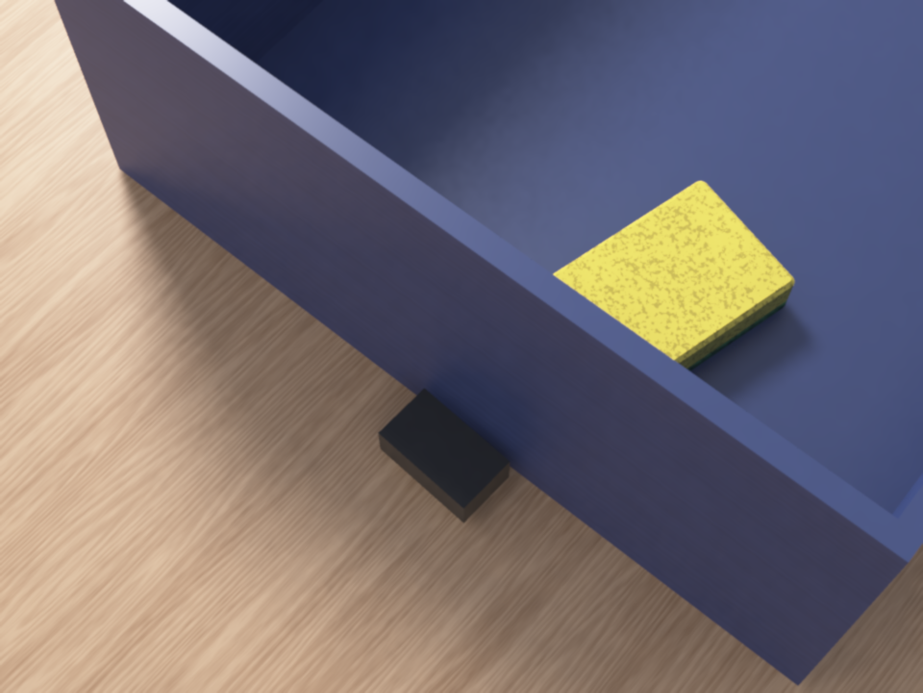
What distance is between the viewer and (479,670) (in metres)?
0.619

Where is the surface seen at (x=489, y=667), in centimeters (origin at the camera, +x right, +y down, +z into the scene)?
(1.2, 13.5, 61.9)

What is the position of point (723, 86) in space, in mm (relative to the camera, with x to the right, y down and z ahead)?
(132, -131, 744)

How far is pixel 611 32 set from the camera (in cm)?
75.9

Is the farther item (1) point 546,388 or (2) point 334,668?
(2) point 334,668

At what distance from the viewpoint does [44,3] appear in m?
0.771

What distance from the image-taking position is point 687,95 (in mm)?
741

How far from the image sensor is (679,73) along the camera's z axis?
747mm

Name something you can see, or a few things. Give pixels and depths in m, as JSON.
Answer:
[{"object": "sponge", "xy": [684, 277], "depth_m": 0.669}]

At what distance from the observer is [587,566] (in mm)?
638

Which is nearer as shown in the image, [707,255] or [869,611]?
[869,611]

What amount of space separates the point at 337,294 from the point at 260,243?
0.048 meters

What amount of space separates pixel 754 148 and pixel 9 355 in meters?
0.370

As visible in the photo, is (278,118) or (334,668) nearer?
(278,118)

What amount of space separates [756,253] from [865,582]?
216 millimetres

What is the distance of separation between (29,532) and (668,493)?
28.3 cm

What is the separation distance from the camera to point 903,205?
2.340 feet

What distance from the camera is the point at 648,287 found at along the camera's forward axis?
66.7cm
